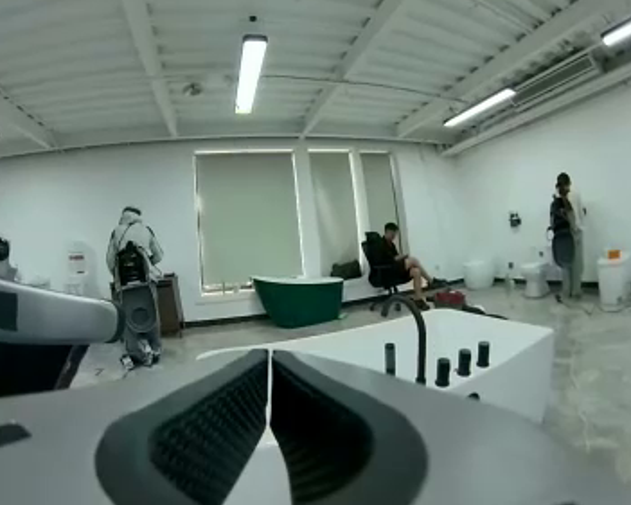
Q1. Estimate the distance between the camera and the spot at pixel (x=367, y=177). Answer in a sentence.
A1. The spot at pixel (x=367, y=177) sits about 466 cm away.

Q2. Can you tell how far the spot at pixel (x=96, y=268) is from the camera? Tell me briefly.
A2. Looks like 311 cm.

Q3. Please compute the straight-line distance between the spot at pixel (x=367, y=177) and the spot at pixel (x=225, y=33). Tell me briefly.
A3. Roughly 335 cm in a straight line.

